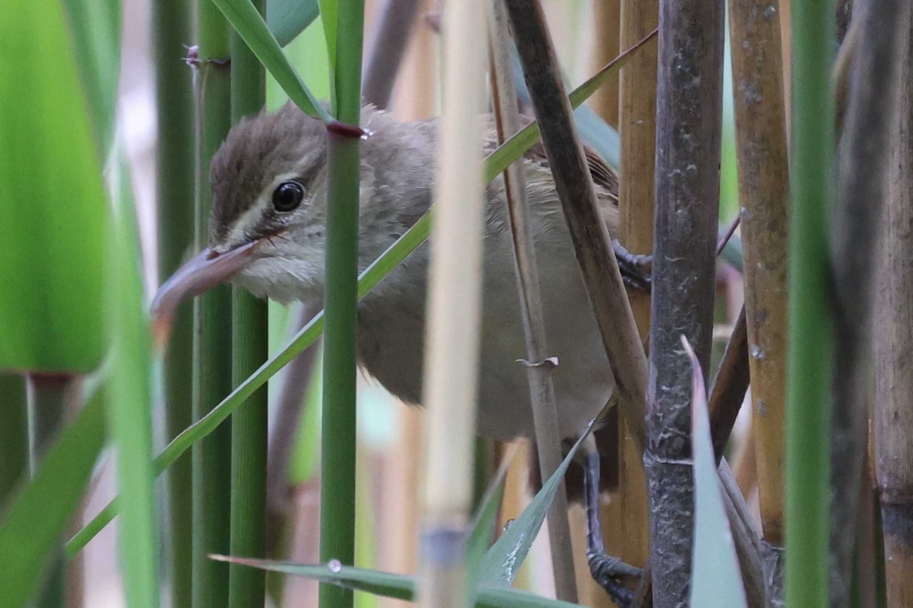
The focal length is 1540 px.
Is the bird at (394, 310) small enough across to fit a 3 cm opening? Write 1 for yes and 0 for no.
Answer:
0
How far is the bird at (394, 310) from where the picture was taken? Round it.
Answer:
31 cm
